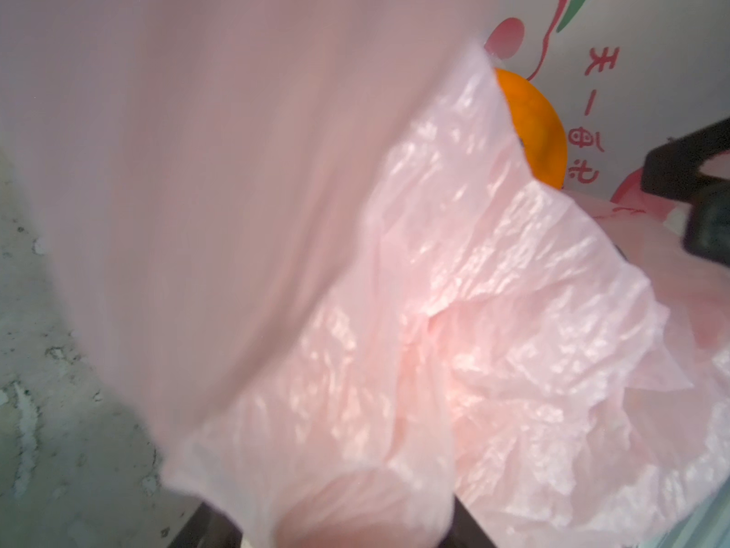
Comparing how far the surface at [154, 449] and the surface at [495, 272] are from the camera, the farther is the surface at [154, 449].
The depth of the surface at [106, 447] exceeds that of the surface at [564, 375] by 1.0 inches.
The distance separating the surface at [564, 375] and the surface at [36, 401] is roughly 7.2 inches.
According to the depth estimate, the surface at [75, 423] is 4.2 inches from the camera.
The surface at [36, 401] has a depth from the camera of 4.0 inches.
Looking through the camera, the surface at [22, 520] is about 3.7 inches away.
